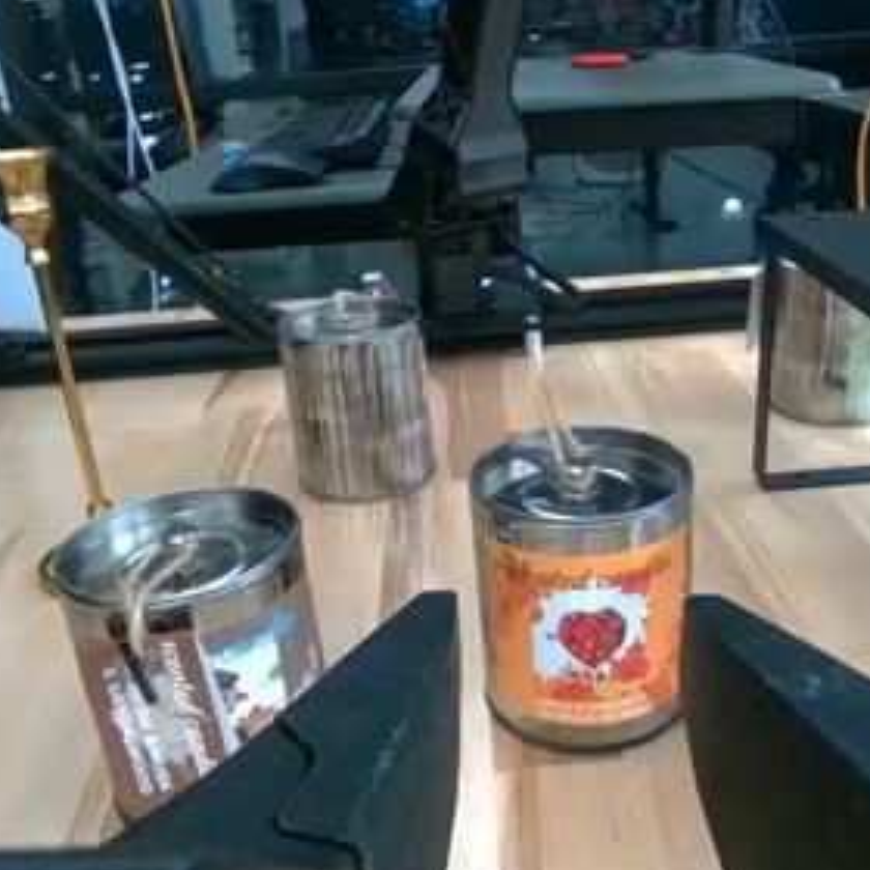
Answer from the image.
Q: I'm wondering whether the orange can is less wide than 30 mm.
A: no
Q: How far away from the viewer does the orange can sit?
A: 313 mm
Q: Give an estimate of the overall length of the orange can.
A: 112 mm
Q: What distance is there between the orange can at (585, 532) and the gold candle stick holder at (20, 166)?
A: 278 mm
